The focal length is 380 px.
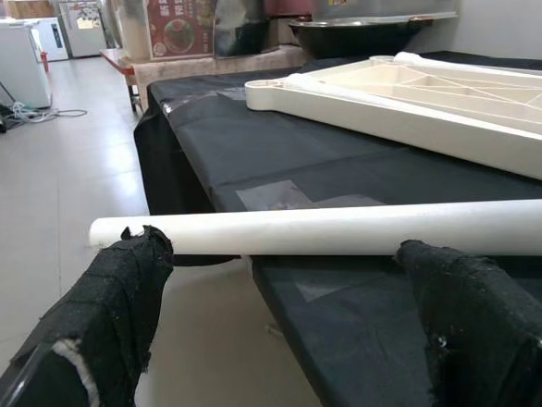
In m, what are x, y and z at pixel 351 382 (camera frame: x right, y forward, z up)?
(0.036, 0.167, -0.080)

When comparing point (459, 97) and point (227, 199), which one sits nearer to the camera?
point (227, 199)

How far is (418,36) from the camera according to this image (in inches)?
39.67

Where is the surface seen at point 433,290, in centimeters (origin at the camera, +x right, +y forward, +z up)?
(3.7, 8.7, -2.0)

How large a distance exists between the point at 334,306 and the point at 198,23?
3.303 feet

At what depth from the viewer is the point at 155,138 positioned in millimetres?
802

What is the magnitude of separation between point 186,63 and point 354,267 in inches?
37.17

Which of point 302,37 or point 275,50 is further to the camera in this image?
point 275,50

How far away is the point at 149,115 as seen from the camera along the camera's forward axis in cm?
80.8

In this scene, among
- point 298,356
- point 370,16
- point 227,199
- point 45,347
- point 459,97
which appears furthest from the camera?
point 370,16

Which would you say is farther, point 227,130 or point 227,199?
point 227,130

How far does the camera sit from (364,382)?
6.53 inches

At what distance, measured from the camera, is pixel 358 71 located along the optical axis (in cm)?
64.4

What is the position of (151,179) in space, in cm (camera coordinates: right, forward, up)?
(-28.2, 87.3, 5.5)

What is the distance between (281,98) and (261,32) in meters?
0.689

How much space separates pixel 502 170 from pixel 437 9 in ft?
2.416

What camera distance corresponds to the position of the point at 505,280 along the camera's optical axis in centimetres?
7.2

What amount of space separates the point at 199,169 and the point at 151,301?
0.315 metres

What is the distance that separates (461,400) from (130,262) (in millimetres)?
73

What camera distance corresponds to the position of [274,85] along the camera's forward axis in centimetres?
54.6

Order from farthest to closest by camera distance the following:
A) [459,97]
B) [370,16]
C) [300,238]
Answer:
[370,16]
[459,97]
[300,238]

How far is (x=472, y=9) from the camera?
89.9 centimetres

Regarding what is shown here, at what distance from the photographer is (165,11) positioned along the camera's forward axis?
3.200 ft
